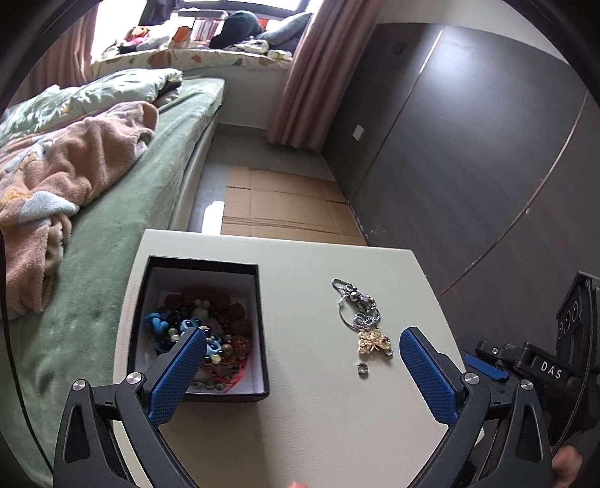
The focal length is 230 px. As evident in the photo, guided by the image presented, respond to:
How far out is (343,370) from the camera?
0.224m

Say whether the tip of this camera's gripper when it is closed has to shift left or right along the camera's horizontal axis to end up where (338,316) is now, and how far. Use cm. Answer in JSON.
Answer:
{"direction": "right", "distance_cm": 4.4}

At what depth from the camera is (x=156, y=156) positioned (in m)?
0.369

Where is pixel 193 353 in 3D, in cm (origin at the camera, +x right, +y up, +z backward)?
(-4.9, -4.2, -9.0)

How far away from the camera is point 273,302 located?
0.830 feet

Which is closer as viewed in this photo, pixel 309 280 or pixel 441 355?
pixel 441 355

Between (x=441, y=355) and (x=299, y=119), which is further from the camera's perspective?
(x=299, y=119)

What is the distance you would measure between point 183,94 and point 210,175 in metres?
0.487

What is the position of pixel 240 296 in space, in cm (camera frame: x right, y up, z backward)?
(-6.2, -3.6, -22.7)

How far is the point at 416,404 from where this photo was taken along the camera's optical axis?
21.3 cm

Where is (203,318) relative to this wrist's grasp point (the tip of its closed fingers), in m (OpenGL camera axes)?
(-0.091, -0.018, -0.064)

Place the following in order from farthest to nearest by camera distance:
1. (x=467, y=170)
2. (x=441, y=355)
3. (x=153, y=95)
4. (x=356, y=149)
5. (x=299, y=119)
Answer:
(x=299, y=119), (x=356, y=149), (x=467, y=170), (x=153, y=95), (x=441, y=355)

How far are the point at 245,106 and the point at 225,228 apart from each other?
40.15 inches

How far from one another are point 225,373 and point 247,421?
0.160ft

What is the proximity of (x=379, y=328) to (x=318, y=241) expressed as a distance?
758 mm

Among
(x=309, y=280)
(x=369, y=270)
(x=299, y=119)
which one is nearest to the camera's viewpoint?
(x=309, y=280)

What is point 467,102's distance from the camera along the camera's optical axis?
50.0 cm

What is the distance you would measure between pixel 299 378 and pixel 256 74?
5.395 ft

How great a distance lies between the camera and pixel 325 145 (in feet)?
5.212

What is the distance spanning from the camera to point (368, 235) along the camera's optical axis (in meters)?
1.086

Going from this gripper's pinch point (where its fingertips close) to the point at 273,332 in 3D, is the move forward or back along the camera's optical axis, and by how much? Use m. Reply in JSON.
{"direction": "forward", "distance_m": 0.100}

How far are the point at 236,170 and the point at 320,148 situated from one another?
0.731 meters

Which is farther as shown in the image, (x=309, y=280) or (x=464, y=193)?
(x=464, y=193)

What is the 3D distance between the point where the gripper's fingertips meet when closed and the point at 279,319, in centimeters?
11.7

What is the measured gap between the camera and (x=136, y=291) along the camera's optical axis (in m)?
0.199

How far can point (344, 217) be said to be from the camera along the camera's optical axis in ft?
3.891

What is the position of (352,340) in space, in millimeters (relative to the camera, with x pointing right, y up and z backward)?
(58, -91, -251)
